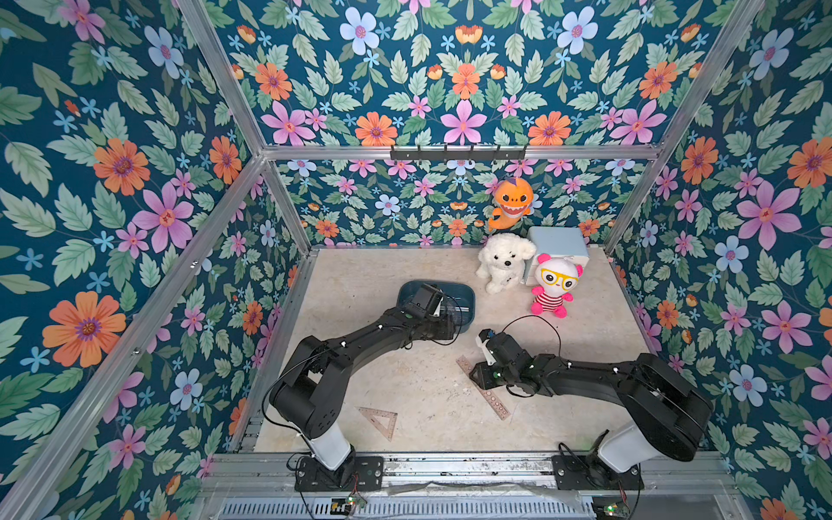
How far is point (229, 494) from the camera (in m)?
0.728
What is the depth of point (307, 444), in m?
0.549
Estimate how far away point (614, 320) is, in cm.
103.3
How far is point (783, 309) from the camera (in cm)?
64.1
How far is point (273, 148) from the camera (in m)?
0.955
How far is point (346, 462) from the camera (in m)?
0.654
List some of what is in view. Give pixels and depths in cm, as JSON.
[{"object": "brown triangle ruler", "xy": [370, 414], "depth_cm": 84.7}, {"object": "white plush dog", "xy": [502, 257], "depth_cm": 96.8}, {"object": "orange plush monster", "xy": [514, 196], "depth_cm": 98.6}, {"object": "pink white plush doll", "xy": [557, 278], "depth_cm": 94.3}]
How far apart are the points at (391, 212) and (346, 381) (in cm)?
77.1
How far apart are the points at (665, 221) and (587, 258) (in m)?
0.252
